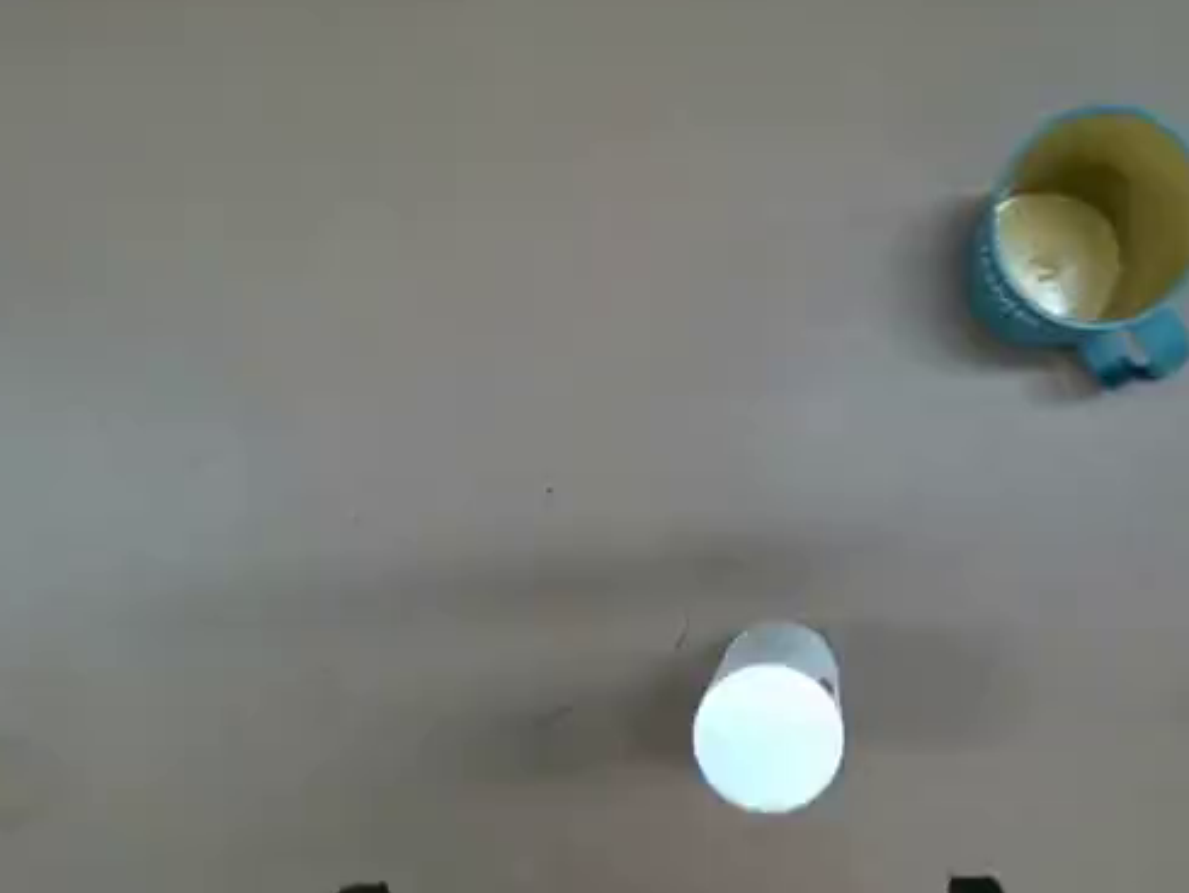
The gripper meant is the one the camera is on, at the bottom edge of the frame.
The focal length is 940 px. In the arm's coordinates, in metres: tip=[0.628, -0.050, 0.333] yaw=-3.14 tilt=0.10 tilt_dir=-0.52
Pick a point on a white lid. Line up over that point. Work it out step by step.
White lid: pixel (767, 726)
Going straight down, the gripper lands at: (755, 665)
Gap right in the picture ≈ 0.005 m
Gap up in the picture ≈ -0.023 m
Picture right, in the arm's axes = (cos(yaw), sin(yaw)) = (cos(-3.14), sin(-3.14)) = (-1.000, -0.002)
Picture up, in the arm's axes = (-sin(yaw), cos(yaw)) = (0.002, -1.000)
Move = gap right * picture right + gap up * picture up = 0.005 * (-1.000, -0.002) + (-0.023) * (0.002, -1.000) = (-0.005, 0.023) m
New position = tip + move = (0.628, -0.050) + (-0.005, 0.023) = (0.623, -0.027) m
Length of the move = sqrt((-0.005)^2 + 0.023^2) = 0.024 m
Already lined up (within 0.02 m)? 0.024 >= 0.02, so no
